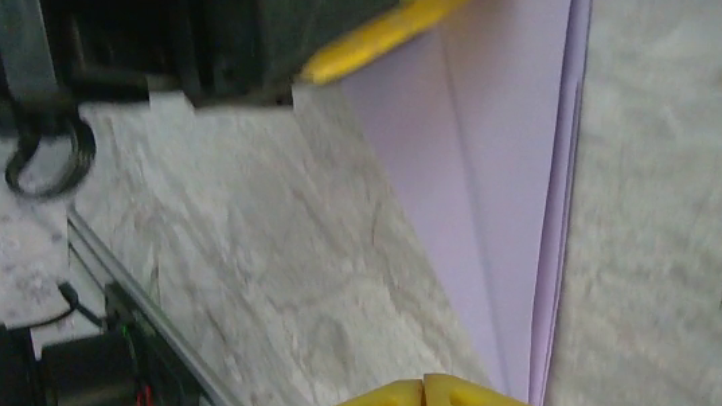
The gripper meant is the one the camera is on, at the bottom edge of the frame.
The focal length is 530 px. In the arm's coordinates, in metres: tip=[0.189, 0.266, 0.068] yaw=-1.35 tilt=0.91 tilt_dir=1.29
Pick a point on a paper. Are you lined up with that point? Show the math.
Paper: at (511, 149)
Spot straight below the gripper: (586, 337)
Offset right in the image ≈ -0.020 m
Offset up in the image ≈ 0.048 m
Image right, in the arm's axes = (cos(yaw), sin(yaw)) = (cos(-1.35), sin(-1.35)) = (0.219, -0.976)
Image up, in the arm's axes = (-sin(yaw), cos(yaw)) = (0.976, 0.219)
Move = offset right × image right + offset up × image up = -0.020 × (0.219, -0.976) + 0.048 × (0.976, 0.219) = (0.042, 0.030) m
New position = tip + move = (0.189, 0.266) + (0.042, 0.030) = (0.231, 0.296) m
Length of the move = √(0.042² + 0.030²) = 0.052 m
Lined up (within 0.02 m)? 0.052 ≥ 0.02, so no
